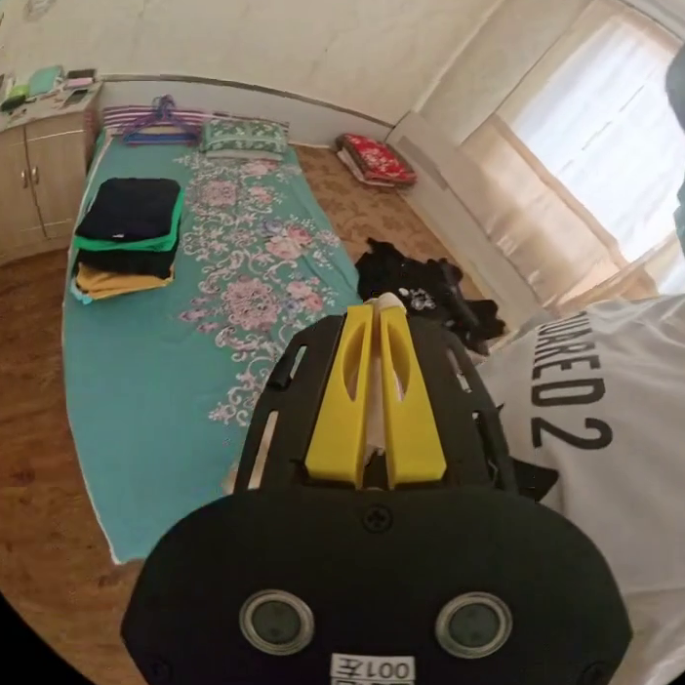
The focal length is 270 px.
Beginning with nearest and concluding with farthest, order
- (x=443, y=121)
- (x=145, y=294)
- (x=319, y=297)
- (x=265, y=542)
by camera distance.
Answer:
(x=265, y=542) < (x=145, y=294) < (x=319, y=297) < (x=443, y=121)

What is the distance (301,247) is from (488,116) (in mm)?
1859

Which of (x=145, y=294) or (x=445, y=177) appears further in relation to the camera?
(x=445, y=177)

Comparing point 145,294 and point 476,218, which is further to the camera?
point 476,218

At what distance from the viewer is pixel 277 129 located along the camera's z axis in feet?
4.935

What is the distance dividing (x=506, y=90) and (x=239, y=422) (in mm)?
2732

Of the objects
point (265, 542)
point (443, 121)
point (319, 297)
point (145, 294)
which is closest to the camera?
point (265, 542)

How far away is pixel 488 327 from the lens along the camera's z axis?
159.5 centimetres

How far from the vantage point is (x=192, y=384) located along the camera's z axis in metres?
0.822

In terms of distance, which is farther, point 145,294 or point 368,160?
point 368,160

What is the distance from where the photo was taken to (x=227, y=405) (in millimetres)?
841

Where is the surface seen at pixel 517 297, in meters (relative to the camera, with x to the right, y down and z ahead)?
(1.310, -0.317, 1.771)

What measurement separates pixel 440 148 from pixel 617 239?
1.581 meters

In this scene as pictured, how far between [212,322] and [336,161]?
68.34 inches

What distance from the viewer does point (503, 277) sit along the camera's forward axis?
5.923 ft

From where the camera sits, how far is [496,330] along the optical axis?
1.612 meters

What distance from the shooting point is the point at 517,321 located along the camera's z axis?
1806 millimetres

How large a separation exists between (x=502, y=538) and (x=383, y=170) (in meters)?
2.322

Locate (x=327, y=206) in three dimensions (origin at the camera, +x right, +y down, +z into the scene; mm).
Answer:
(-112, -844, 1591)

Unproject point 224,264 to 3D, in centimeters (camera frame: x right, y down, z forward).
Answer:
(-50.1, -31.0, 107.9)

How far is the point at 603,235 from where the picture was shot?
116.6 cm

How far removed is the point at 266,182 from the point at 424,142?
1.493 metres

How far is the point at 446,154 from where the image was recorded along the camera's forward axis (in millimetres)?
1823
